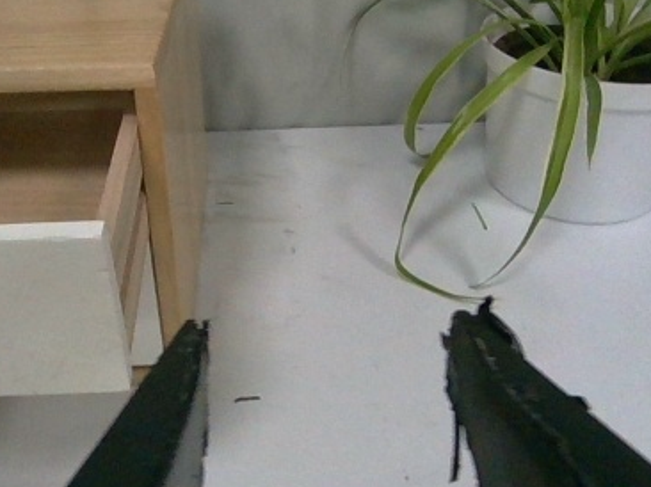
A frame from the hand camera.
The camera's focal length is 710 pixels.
### With respect to the gripper, is the potted plant located on the left or on the right?
Right

### Along the gripper's pointing direction, how far is the fingertip plane from the potted plant?
About 35 centimetres

